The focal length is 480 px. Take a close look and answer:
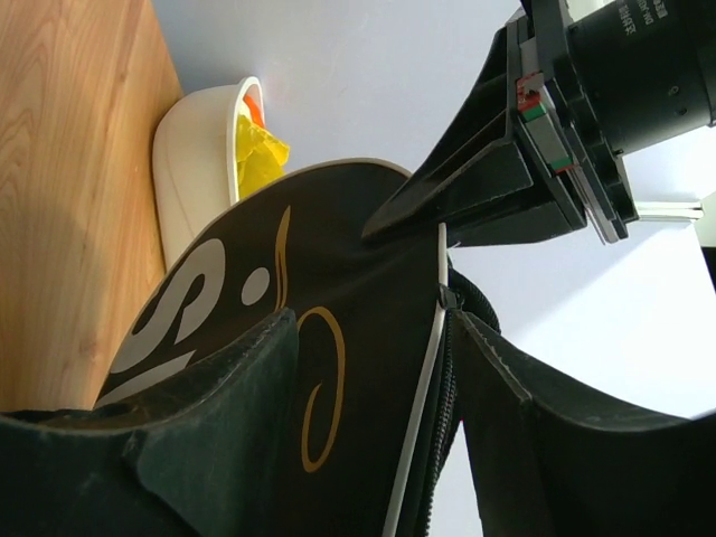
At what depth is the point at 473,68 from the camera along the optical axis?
608mm

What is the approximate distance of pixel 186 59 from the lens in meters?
0.568

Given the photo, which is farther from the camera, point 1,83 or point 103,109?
point 103,109

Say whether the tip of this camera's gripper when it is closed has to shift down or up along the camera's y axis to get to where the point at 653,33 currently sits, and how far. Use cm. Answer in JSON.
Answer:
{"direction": "up", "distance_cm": 9.6}

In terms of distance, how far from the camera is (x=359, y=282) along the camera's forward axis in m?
0.189

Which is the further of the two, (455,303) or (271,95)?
(271,95)

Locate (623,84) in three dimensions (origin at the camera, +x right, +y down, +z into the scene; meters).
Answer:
(0.092, -0.064, 0.161)

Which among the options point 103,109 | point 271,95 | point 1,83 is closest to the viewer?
point 1,83

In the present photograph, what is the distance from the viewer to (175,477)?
64 mm

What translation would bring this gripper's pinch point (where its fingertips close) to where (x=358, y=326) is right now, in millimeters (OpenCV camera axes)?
(0, 3, 21)

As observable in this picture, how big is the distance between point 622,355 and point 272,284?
0.817m

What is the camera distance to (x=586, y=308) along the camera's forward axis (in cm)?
87.3

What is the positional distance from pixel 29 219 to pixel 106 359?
0.438 feet

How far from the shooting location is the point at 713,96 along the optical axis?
0.154 m

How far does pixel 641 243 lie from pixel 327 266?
3.046 feet

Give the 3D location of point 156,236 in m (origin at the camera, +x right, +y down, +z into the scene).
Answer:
(-0.192, -0.030, 0.464)

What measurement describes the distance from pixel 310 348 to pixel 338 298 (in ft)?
0.077

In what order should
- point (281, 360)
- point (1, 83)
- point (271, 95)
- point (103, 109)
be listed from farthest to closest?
point (271, 95) > point (103, 109) > point (1, 83) > point (281, 360)

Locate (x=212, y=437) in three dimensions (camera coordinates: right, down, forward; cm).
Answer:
(-2.3, 2.7, 7.6)

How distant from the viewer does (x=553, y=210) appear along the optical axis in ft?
0.582

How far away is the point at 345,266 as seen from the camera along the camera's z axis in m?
0.207

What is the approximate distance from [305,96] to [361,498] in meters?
0.591

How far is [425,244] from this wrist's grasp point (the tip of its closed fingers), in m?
0.051

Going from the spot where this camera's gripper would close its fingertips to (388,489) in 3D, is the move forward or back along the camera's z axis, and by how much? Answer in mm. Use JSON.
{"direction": "back", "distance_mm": 25}

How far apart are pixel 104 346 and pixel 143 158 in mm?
173

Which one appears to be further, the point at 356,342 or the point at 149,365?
the point at 149,365

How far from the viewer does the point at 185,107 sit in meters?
0.461
